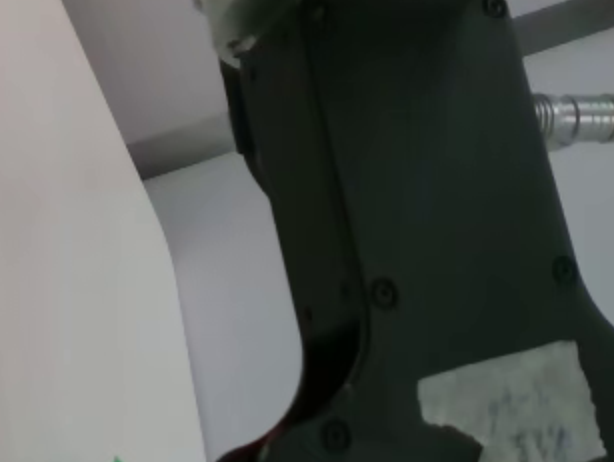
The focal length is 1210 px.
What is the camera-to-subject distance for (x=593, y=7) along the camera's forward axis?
0.67 m

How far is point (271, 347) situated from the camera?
624mm

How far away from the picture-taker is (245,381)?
2.020 feet

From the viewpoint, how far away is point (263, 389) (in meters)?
0.61

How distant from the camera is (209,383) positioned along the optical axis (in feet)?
2.03

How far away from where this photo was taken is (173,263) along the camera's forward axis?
0.66 meters

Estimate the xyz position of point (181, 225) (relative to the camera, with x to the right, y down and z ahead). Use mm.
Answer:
(-69, -3, 666)

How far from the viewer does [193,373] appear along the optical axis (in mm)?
621

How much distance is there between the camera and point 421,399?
12.1 cm

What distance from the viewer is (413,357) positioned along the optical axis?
0.12 meters

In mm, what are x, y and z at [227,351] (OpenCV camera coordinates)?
(-42, 62, 626)
